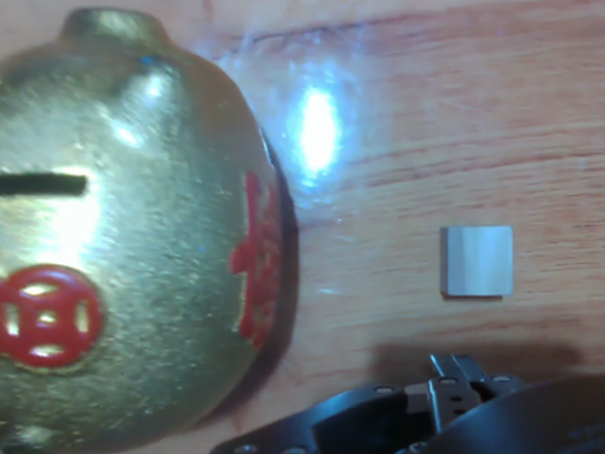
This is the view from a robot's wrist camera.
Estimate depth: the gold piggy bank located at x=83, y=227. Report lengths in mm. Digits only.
179
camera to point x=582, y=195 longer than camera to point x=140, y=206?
Yes.
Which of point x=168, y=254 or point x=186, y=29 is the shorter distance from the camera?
point x=168, y=254
